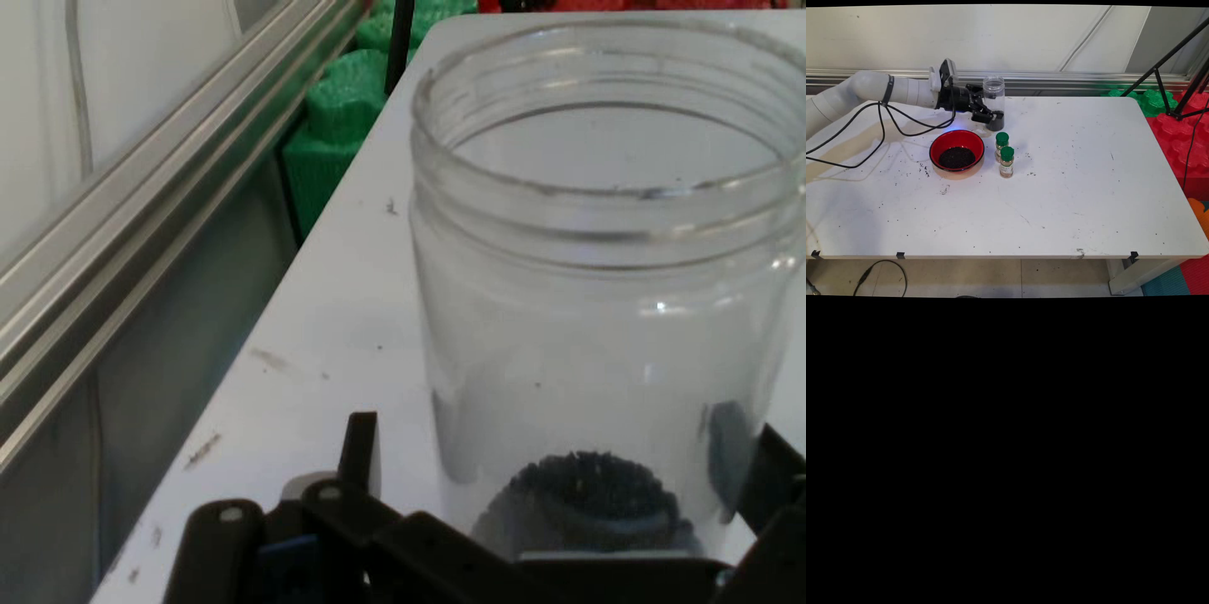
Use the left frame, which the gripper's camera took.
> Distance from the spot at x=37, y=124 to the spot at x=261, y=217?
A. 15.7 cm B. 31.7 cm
B
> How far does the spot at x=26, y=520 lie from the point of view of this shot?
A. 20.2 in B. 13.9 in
A
